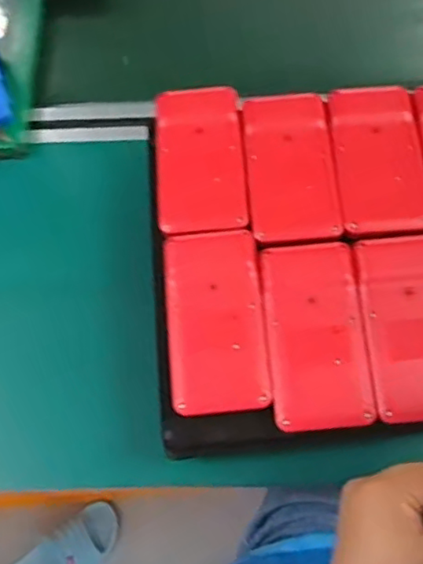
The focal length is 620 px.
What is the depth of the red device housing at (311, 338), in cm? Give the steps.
Opposite edges: (309, 245), (326, 429)
Physical size ≈ 11.8 cm
Size in pixels = √((326 − 309)² + (429 − 245)²) = 185 px
Distance from the camera = focal length × physical size / size in pixels = 620 × 11.8 / 185 = 39.5 cm
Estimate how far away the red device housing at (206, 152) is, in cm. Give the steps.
Opposite edges: (191, 89), (205, 232)
Physical size ≈ 10.3 cm
Size in pixels = √((205 − 191)² + (232 − 89)²) = 144 px
Distance from the camera = focal length × physical size / size in pixels = 620 × 10.3 / 144 = 44.3 cm
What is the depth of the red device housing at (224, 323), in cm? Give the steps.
Opposite edges: (204, 234), (223, 413)
Physical size ≈ 11.7 cm
Size in pixels = √((223 − 204)² + (413 − 234)²) = 180 px
Distance from the camera = focal length × physical size / size in pixels = 620 × 11.7 / 180 = 40.3 cm
